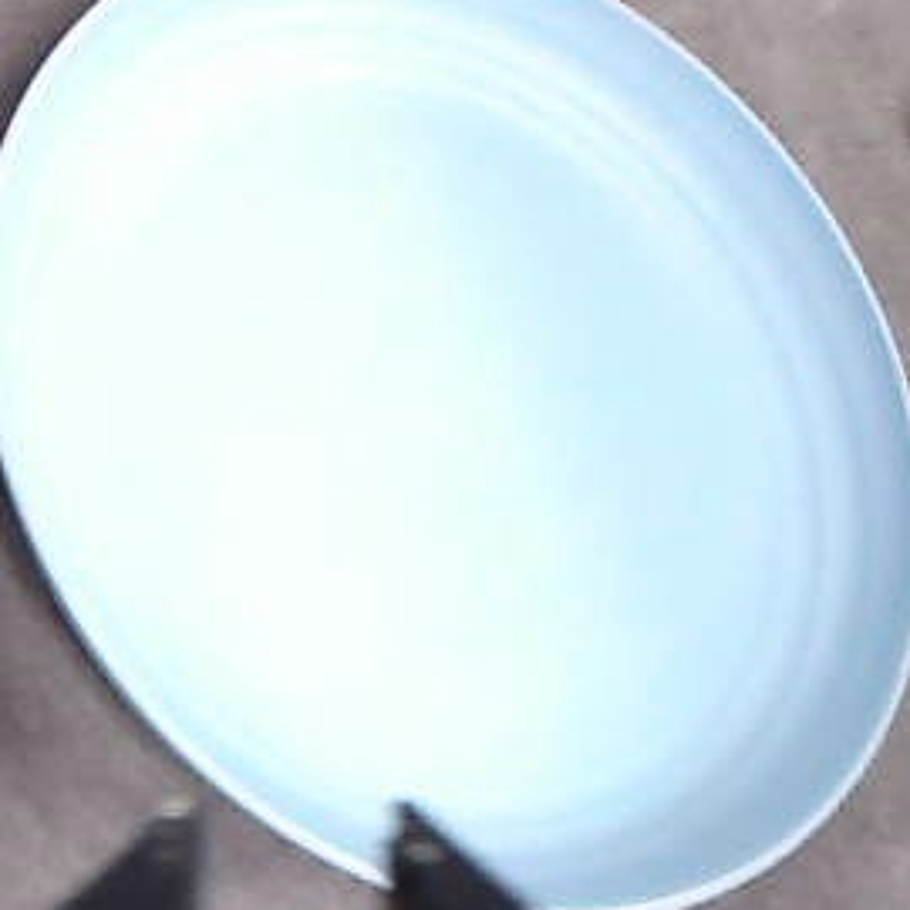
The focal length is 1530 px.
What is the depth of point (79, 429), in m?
0.273
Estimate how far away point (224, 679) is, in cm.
26.9
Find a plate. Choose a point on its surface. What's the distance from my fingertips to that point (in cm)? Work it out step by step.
Where the fingertips would meet: at (294, 854), depth ≈ 13.3 cm
Plate: at (460, 443), depth ≈ 30.6 cm
Forward = object depth - fingertip depth = 30.6 - 13.3 = 17.3 cm
Right of the fingertips ≈ 3.3 cm
Down from the fingertips ≈ -4.7 cm
Distance = √(forward² + right² + down²) = √(17.3² + 3.3² + (-4.7)²) = 18.2 cm
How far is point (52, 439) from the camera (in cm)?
27.1
